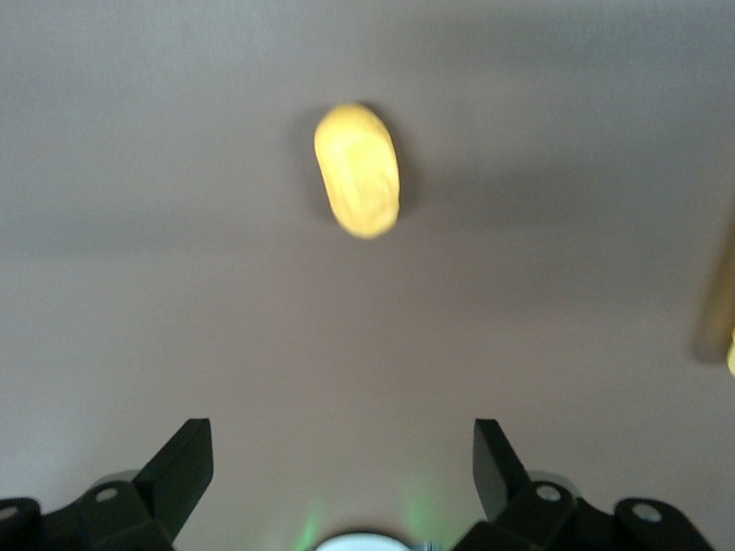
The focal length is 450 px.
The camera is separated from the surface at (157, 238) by 37 cm.
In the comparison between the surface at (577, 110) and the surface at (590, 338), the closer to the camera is the surface at (577, 110).
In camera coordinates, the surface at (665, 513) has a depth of 10 cm.
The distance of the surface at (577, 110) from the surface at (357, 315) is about 24 cm.
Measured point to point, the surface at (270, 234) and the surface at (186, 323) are 13 cm apart.
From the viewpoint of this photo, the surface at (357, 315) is 40 cm away.
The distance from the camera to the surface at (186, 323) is 41 cm.
